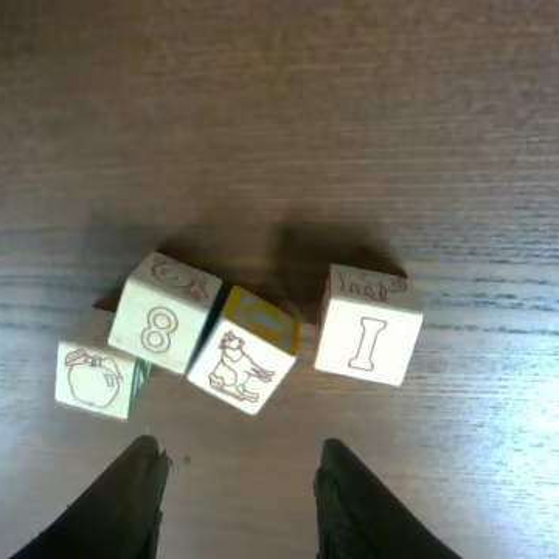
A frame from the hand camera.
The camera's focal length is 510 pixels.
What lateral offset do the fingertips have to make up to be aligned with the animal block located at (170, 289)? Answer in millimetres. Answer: 24 to the left
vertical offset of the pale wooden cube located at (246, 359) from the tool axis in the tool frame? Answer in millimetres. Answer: 29 down
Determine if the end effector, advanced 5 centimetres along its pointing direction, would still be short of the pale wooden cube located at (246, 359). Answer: yes
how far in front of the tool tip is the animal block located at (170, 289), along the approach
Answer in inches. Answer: 3.4
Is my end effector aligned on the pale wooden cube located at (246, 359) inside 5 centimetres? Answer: yes
